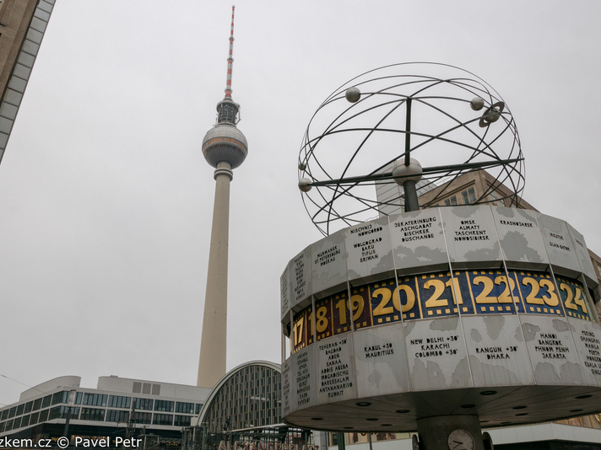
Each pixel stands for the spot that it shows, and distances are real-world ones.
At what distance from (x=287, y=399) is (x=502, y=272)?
328 inches

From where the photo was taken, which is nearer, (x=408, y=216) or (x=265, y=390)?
(x=408, y=216)

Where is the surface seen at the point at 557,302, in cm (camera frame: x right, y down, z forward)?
(742, 225, 1296)

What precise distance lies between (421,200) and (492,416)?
1480 inches

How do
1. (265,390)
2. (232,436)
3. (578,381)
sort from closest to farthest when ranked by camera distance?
(578,381), (232,436), (265,390)

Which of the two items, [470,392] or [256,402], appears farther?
[256,402]

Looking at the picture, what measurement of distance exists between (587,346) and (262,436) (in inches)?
1679

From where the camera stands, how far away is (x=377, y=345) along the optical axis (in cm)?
1277

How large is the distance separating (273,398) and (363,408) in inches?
2630

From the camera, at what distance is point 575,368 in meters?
11.9

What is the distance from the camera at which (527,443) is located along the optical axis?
129ft

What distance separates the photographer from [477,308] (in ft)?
41.0

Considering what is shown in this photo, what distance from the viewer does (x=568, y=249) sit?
14.2m

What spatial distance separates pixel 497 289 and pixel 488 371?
241 centimetres

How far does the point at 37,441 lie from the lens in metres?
78.8

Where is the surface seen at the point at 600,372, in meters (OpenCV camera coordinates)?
(8.21, 4.05, 12.28)

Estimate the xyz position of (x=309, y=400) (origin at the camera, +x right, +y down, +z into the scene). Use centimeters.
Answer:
(28, 546, 1389)

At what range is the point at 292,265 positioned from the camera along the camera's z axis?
55.9ft

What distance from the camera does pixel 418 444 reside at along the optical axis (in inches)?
590

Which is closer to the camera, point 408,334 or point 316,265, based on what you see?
point 408,334

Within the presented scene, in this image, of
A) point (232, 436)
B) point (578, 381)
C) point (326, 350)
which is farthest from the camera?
point (232, 436)

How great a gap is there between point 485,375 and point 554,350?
210 centimetres

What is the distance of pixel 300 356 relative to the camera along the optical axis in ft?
49.4
